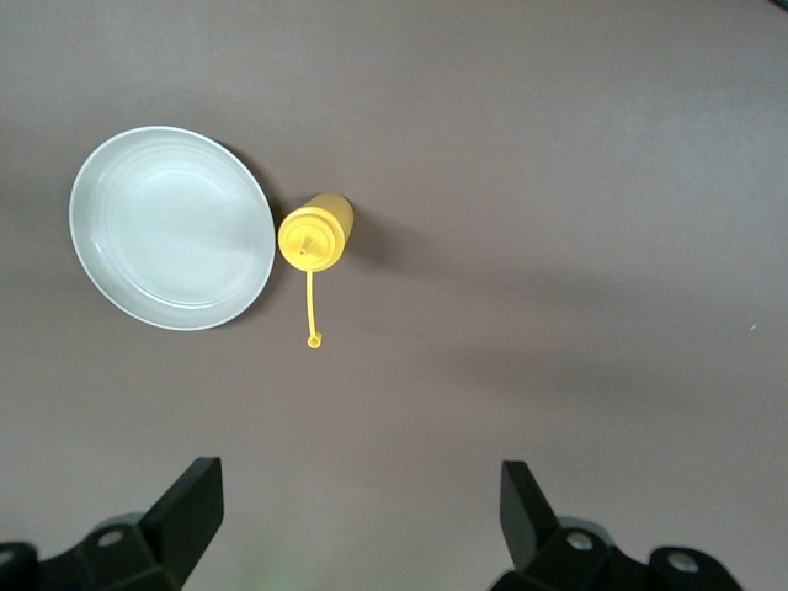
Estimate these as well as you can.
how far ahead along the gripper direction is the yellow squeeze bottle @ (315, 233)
17.8 centimeters
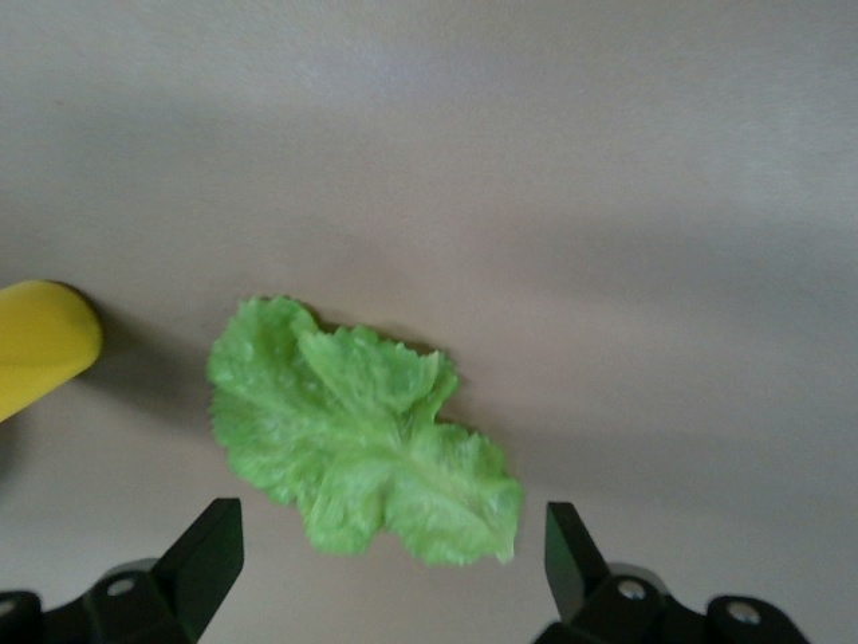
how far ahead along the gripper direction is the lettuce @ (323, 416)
7.3 centimeters
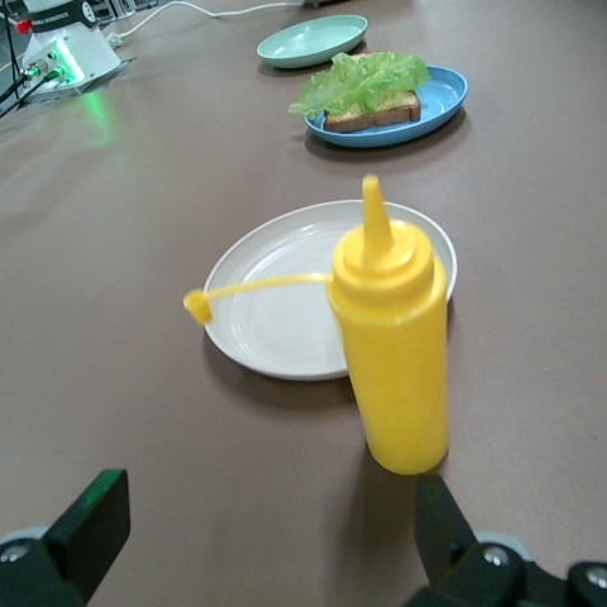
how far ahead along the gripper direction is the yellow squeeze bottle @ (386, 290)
1.5 centimeters
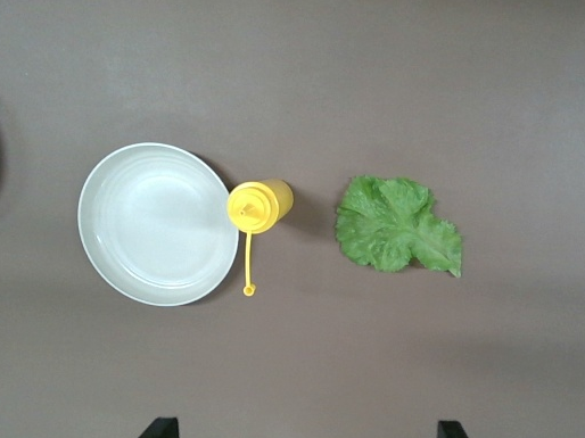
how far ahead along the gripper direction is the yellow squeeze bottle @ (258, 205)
23.7 centimeters
